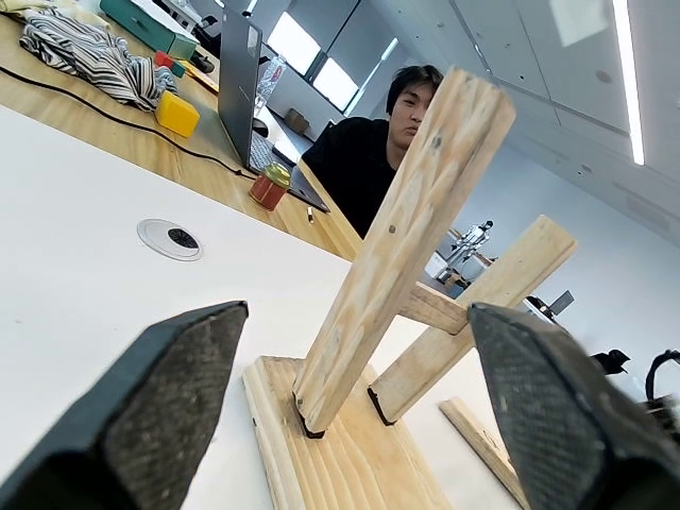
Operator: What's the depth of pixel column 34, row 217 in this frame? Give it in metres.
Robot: About 0.238 metres.
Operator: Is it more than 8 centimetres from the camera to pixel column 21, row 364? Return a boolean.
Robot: True
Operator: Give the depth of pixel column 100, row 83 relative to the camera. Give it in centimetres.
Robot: About 49.7 centimetres.
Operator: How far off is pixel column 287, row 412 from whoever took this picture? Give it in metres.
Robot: About 0.223 metres.
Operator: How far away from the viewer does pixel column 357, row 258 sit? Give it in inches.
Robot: About 7.5 inches.
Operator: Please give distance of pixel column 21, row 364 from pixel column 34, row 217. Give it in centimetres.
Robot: About 13.1 centimetres.
